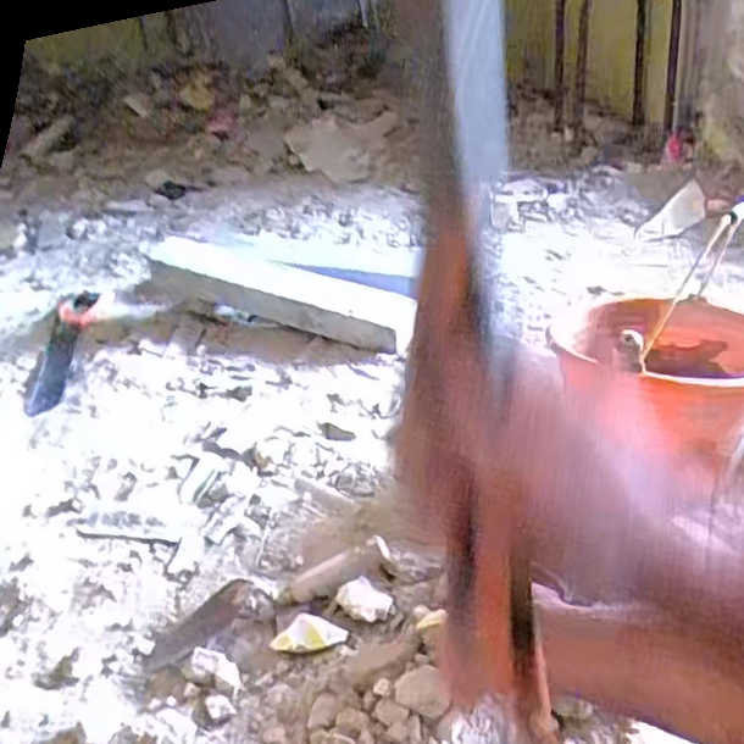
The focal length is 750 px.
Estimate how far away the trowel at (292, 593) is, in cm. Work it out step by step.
Endpoints: (144, 662), (382, 555)
Real size ≈ 31.4 cm
Size in pixels = √((382 − 144)² + (662 − 555)²) = 261 px
Depth = focal length × real size ÷ size in pixels = 750 × 31.4 ÷ 261 = 90.2 cm
